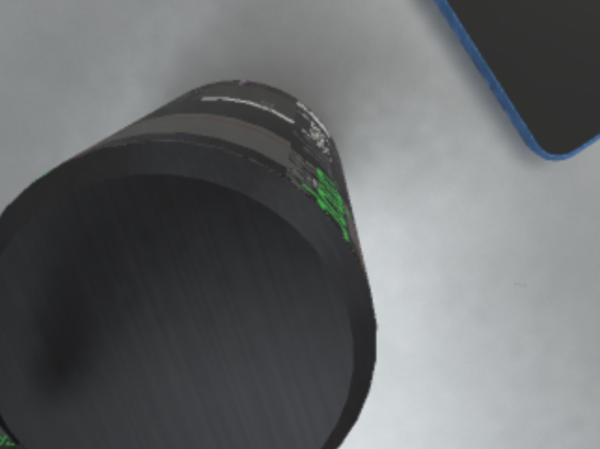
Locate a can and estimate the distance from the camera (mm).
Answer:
[179,308], 106 mm

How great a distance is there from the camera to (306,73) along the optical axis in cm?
21.5

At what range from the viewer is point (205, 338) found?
0.350 ft

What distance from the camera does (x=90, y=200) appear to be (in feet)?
0.331

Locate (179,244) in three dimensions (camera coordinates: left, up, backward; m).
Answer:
(0.018, -0.003, -0.103)

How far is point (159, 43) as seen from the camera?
8.40 inches

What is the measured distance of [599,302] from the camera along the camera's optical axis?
0.771 feet

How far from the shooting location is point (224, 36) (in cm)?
21.3

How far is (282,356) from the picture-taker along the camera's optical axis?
0.108m

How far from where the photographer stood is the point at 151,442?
0.368ft
